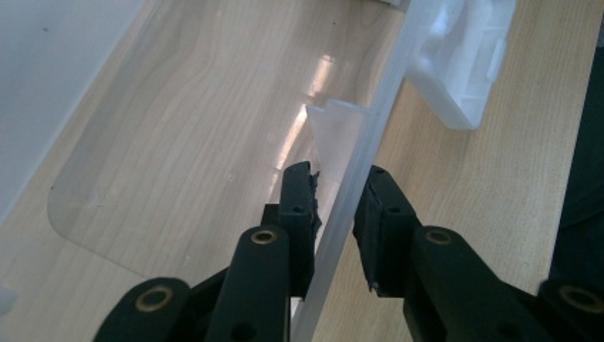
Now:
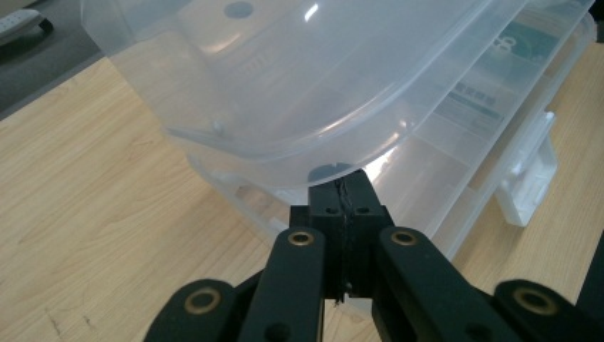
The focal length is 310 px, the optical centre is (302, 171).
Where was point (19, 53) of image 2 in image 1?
out of view
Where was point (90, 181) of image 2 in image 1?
out of view
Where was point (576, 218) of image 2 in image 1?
[548, 82]
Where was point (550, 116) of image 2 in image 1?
out of view
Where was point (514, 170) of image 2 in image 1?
[436, 27]
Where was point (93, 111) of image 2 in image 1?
out of view
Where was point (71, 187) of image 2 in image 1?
out of view
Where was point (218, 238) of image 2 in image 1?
[38, 273]
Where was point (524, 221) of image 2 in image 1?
[476, 116]
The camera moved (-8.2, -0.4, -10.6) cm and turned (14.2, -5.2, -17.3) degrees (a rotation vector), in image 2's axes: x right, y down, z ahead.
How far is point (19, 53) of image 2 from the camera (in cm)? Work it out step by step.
In image 1: out of view, so can't triangulate
Depth ≈ 134.2 cm
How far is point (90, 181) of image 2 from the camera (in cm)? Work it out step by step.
In image 1: out of view, so can't triangulate
Depth ≈ 32.8 cm
